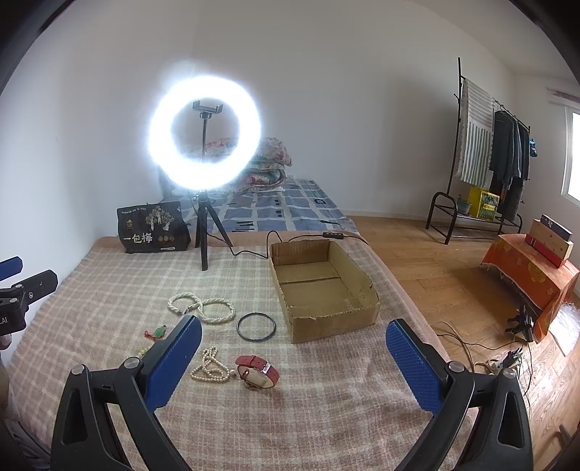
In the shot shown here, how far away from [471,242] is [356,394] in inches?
84.15

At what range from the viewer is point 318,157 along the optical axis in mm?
1680

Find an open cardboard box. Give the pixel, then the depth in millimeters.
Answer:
(323,286), 497 millimeters

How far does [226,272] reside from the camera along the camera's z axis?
0.54m

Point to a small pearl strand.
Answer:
[210, 368]

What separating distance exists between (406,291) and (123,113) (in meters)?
1.61

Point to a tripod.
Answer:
(205, 141)

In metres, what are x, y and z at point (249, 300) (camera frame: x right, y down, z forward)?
(-0.087, 0.102, 0.449)

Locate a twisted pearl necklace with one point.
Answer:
[201,306]

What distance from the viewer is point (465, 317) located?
82.2 centimetres

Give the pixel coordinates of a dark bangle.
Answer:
[256,327]

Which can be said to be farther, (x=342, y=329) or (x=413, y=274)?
(x=413, y=274)

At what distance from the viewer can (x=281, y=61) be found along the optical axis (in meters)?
1.26

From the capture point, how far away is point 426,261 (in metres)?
1.29

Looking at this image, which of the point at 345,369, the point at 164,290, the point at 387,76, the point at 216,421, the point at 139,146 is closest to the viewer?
the point at 216,421

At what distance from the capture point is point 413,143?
1638 mm

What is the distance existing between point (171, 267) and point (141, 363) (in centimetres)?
54.6

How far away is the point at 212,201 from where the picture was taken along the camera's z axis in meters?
1.11

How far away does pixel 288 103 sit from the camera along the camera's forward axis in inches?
56.86

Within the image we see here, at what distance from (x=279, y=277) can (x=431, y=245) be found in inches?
58.94

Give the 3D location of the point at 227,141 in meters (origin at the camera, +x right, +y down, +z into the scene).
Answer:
(-0.372, -0.639, 1.144)

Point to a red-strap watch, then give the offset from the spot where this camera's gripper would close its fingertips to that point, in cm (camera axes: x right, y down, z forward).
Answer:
(258, 371), offset (-4.6, 12.6, 14.0)

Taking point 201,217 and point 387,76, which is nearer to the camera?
point 201,217
